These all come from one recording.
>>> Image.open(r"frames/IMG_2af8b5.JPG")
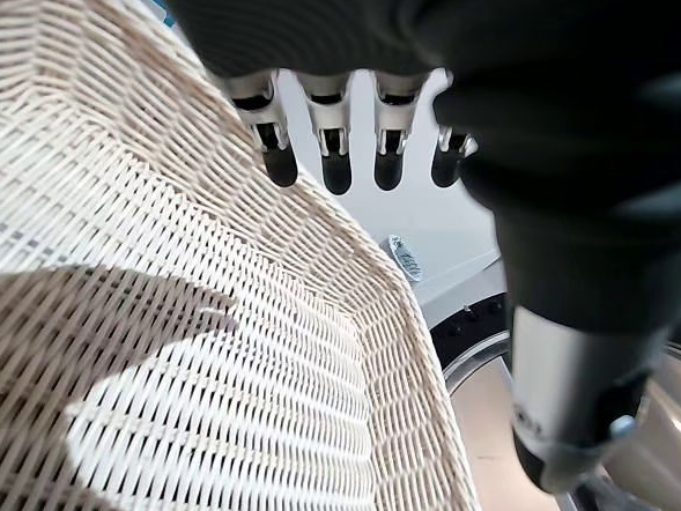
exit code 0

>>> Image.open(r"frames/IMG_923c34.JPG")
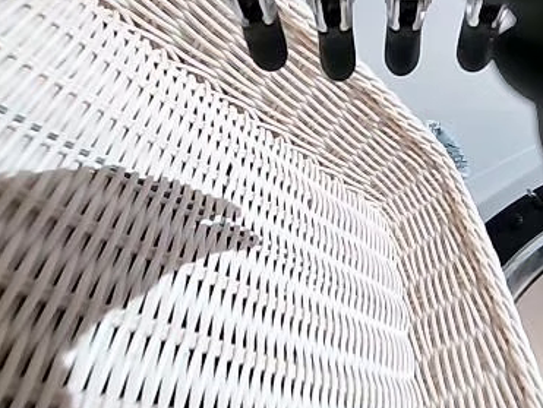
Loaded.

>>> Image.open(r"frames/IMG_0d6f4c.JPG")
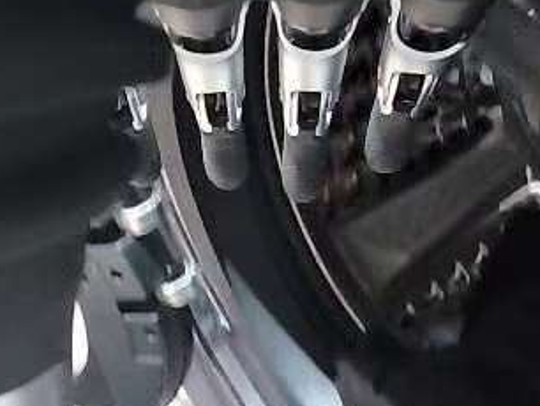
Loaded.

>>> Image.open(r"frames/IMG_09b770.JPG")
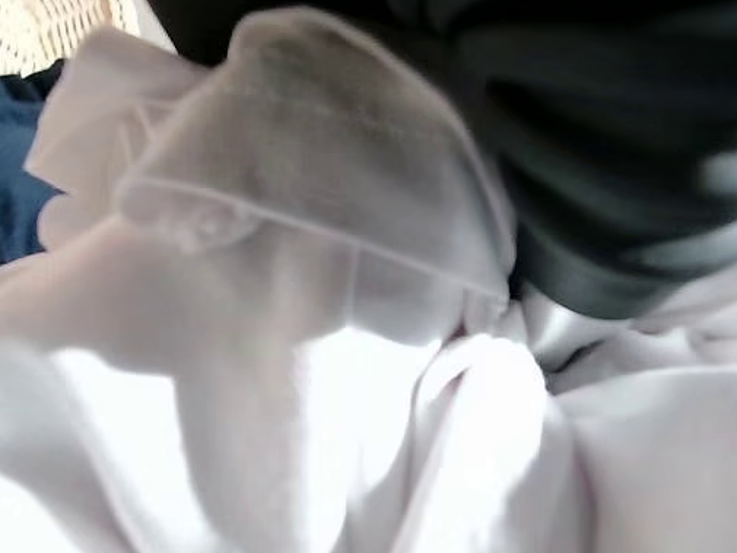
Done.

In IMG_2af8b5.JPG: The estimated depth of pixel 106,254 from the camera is 17.6 cm.
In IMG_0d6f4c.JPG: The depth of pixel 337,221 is 44.7 cm.
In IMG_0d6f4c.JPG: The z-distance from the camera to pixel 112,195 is 6.8 cm.
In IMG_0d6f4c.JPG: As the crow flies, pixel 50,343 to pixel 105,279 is 29.1 cm.
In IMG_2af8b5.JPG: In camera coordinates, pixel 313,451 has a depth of 21.7 cm.
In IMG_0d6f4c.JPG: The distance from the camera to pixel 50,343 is 7.1 cm.
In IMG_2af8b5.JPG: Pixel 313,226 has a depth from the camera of 28.9 cm.
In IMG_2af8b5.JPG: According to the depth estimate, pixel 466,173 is 6.5 cm from the camera.
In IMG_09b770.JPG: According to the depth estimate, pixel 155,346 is 7.1 cm from the camera.
